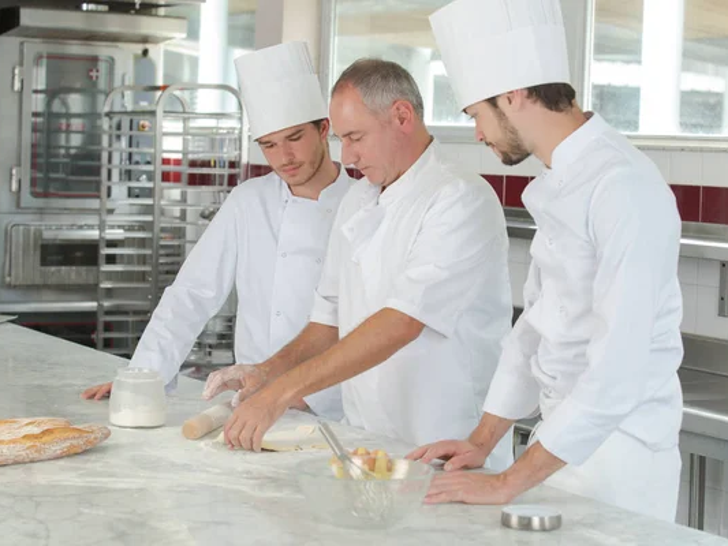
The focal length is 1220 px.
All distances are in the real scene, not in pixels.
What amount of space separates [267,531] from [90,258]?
4.75 m

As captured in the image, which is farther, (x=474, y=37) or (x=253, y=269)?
(x=253, y=269)

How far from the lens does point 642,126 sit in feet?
13.3

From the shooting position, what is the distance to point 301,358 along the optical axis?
2.55 metres

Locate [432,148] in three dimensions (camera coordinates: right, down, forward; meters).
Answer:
(0.14, -0.26, 2.51)

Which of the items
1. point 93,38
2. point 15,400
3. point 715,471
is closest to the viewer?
point 15,400

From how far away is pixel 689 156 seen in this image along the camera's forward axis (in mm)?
3731

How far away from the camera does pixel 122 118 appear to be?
597 cm

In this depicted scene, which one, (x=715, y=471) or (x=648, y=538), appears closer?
(x=648, y=538)

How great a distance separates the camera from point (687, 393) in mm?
3333

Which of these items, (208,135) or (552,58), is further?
(208,135)

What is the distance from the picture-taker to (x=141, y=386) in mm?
2170

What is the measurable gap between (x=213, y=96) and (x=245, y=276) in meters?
4.25

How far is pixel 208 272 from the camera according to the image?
2896 mm

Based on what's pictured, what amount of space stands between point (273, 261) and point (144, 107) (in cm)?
345

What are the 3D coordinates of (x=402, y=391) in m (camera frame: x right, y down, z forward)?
(0.08, 0.24, 2.48)

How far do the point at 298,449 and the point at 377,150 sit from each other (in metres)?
0.69

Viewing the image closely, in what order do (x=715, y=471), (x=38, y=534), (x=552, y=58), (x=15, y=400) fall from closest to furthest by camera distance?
(x=38, y=534) → (x=552, y=58) → (x=15, y=400) → (x=715, y=471)

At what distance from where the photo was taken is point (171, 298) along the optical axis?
280cm

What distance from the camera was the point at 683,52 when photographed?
388 centimetres

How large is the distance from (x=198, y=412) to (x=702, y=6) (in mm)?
2283

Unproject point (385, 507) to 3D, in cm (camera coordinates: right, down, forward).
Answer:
(3, 30, 154)

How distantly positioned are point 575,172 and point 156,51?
4536 mm
